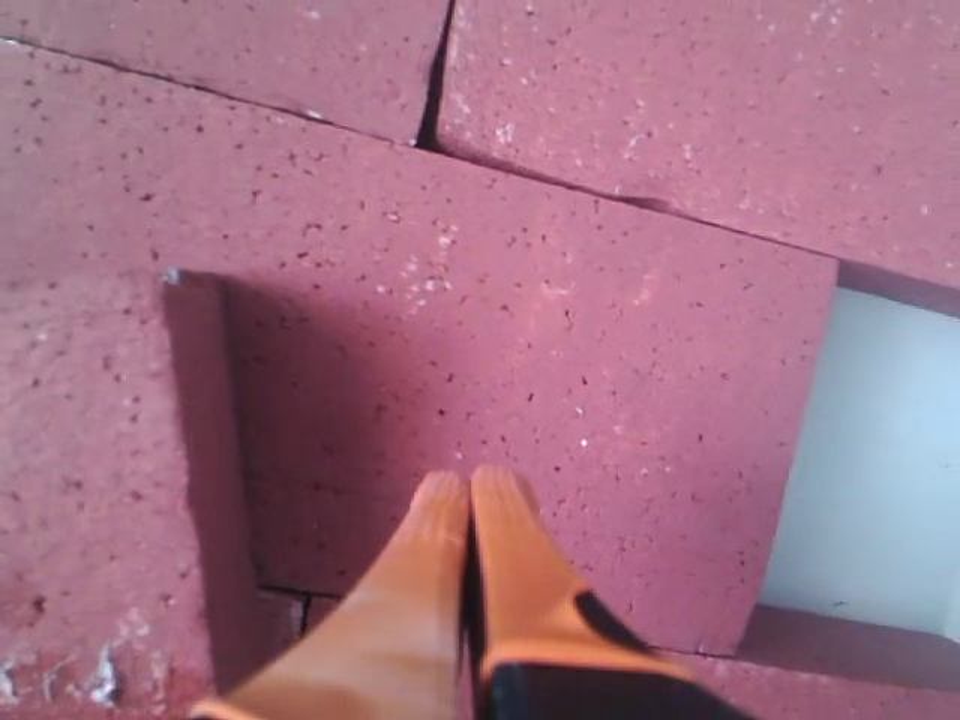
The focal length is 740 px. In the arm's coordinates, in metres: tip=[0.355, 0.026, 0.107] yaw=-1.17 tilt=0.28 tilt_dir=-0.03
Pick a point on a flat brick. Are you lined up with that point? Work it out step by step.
Flat brick: pixel (570, 390)
Going straight down, the gripper lands at: (436, 416)
Error right in the image ≈ 0.036 m
Error up in the image ≈ 0.006 m
Image right, in the arm's axes = (cos(yaw), sin(yaw)) = (cos(-1.17), sin(-1.17)) = (0.390, -0.921)
Image up, in the arm's axes = (-sin(yaw), cos(yaw)) = (0.921, 0.390)
Move = error right × image right + error up × image up = 0.036 × (0.390, -0.921) + 0.006 × (0.921, 0.390) = (0.020, -0.031) m
Target = tip + move = (0.355, 0.026) + (0.020, -0.031) = (0.375, -0.005) m
Distance to move = √(0.020² + (-0.031)²) = 0.037 m
Lined up (within 0.02 m)? 0.037 ≥ 0.02, so no
